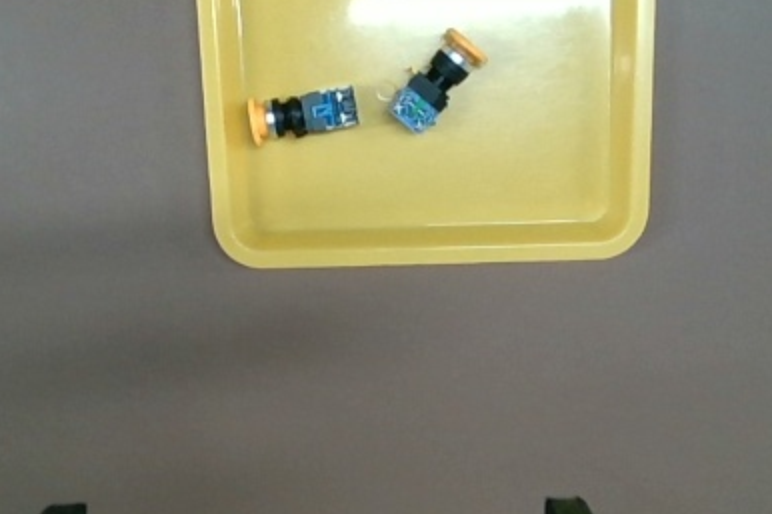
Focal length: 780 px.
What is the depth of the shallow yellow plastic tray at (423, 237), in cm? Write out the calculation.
Actual size ≈ 33.5 cm
Edge pixels: (202, 89), (653, 76)
Apparent size = √((653 − 202)² + (89 − 76)²) = 451 px
Depth = focal length × actual size ÷ apparent size = 780 × 33.5 ÷ 451 = 57.9 cm
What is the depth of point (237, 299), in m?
0.637
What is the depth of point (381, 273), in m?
0.628
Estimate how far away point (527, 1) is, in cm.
58.4
